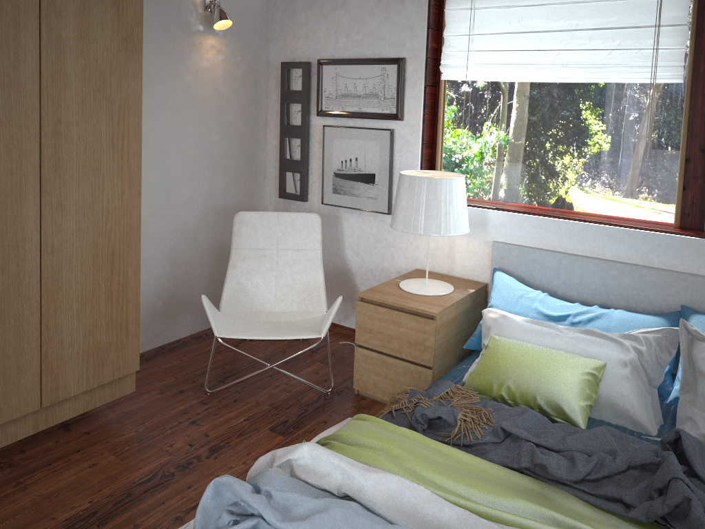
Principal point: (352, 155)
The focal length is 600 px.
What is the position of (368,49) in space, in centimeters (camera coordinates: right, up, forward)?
(10, 63, 359)

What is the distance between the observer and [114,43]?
7.98 ft

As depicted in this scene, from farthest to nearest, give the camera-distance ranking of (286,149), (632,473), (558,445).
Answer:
1. (286,149)
2. (558,445)
3. (632,473)

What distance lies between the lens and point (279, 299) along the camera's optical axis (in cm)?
335

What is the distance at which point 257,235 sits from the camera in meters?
3.44

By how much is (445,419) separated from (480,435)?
0.12 metres

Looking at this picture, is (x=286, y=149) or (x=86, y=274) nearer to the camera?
(x=86, y=274)

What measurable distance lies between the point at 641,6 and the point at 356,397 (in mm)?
2326

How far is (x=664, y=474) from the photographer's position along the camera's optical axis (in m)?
1.57

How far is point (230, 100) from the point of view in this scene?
3.79 m

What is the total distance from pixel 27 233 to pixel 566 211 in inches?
97.2

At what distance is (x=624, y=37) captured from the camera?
2893 millimetres

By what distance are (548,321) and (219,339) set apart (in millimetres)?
1512

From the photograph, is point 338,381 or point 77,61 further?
point 338,381

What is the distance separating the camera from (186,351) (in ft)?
11.2

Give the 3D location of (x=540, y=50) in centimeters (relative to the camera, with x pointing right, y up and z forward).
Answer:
(97, 54, 310)

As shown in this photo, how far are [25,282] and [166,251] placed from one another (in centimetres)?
127

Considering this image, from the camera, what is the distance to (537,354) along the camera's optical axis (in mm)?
2334

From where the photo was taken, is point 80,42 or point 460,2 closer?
point 80,42

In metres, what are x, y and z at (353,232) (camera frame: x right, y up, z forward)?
(0.01, -0.48, 3.71)

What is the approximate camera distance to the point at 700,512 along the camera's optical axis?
1.45m

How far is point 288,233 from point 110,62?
57.4 inches

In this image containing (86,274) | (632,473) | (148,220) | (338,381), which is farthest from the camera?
(148,220)
